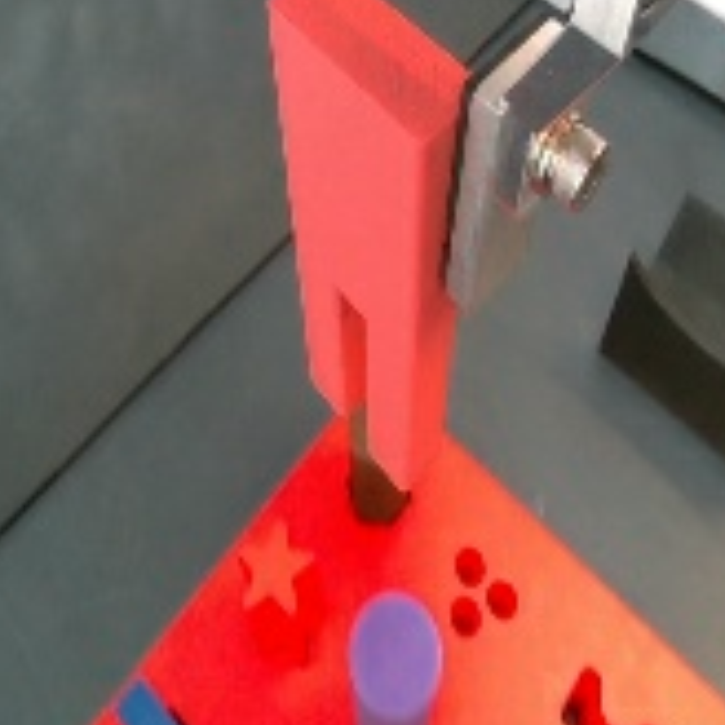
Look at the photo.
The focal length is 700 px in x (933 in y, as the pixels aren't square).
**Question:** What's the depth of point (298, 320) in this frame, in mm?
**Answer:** Roughly 490mm from the viewpoint.

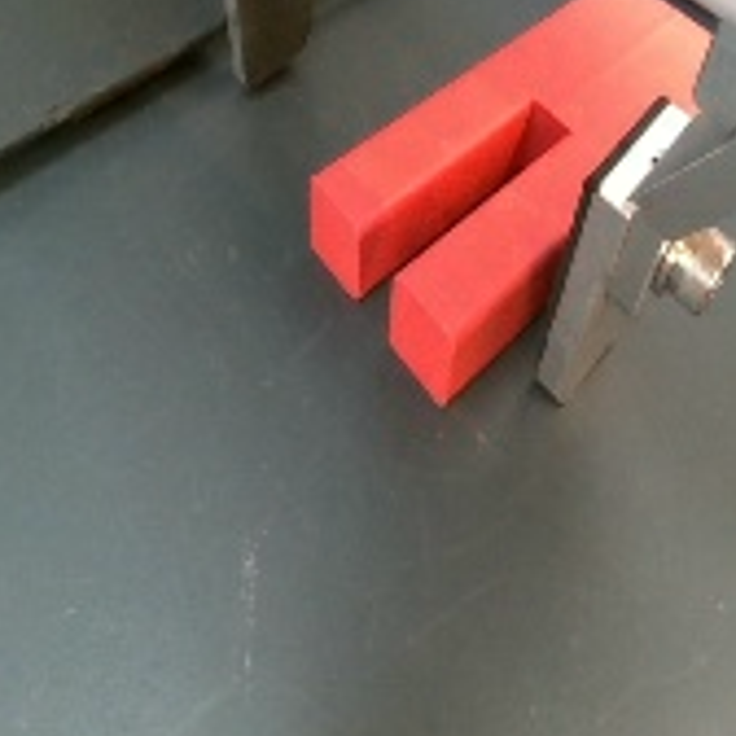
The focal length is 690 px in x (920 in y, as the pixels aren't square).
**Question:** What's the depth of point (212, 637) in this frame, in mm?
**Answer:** Roughly 107mm from the viewpoint.

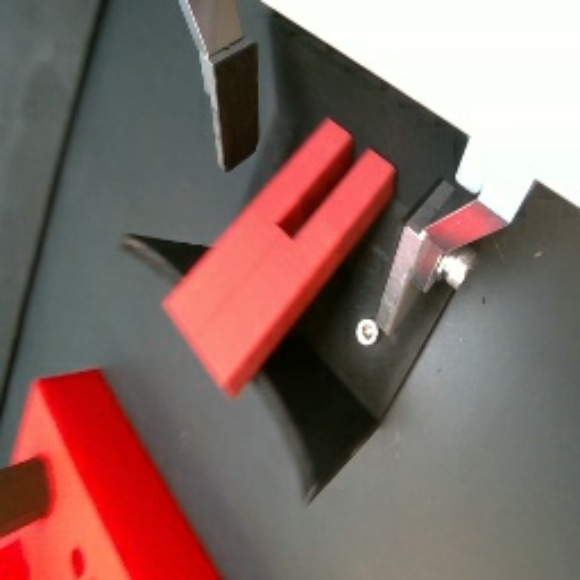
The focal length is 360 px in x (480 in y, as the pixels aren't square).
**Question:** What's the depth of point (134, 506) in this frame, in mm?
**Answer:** Roughly 236mm from the viewpoint.

